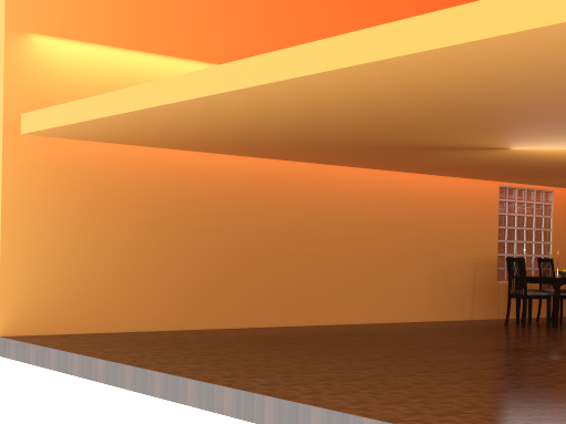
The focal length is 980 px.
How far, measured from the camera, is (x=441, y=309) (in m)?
11.8

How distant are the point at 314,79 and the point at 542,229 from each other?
8356 millimetres

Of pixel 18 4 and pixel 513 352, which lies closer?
pixel 513 352

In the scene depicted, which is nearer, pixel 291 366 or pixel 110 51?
pixel 291 366

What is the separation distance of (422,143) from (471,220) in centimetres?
427

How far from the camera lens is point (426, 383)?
19.5 feet

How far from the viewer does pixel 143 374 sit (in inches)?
257

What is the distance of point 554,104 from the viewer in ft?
19.1

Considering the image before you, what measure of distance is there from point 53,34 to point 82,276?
2168 millimetres

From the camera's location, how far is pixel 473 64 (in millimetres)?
4714

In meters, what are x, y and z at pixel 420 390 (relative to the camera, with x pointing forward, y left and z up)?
(5.65, -0.80, -1.04)

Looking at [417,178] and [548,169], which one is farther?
[417,178]

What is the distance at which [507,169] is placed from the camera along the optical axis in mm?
10190

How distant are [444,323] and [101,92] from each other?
473cm

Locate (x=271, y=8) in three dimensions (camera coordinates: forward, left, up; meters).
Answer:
(10.42, 0.10, 2.12)

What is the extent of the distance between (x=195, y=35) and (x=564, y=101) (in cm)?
502

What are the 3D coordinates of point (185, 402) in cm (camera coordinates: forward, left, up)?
(607, 60, -117)

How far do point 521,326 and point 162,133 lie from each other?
5.26 meters

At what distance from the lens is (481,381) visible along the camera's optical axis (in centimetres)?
609

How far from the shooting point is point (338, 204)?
10.9m

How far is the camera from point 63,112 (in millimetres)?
7726

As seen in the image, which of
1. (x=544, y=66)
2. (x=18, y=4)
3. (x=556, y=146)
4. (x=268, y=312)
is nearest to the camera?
(x=544, y=66)

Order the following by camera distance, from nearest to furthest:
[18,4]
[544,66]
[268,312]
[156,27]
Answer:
[544,66] → [18,4] → [156,27] → [268,312]
